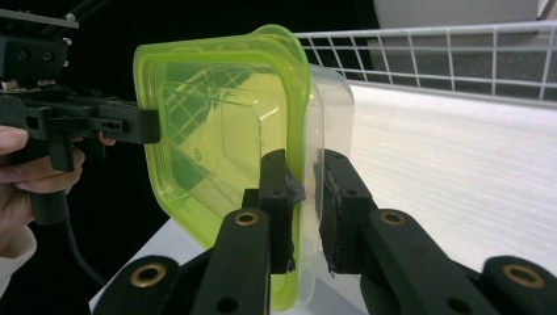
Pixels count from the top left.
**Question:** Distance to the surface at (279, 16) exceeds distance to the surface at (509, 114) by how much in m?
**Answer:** approx. 1.212 metres

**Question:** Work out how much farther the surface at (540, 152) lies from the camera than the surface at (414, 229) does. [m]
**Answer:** approx. 0.094 metres

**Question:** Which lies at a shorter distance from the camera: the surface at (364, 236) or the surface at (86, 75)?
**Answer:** the surface at (364, 236)

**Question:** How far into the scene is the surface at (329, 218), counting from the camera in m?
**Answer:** approx. 0.083 metres

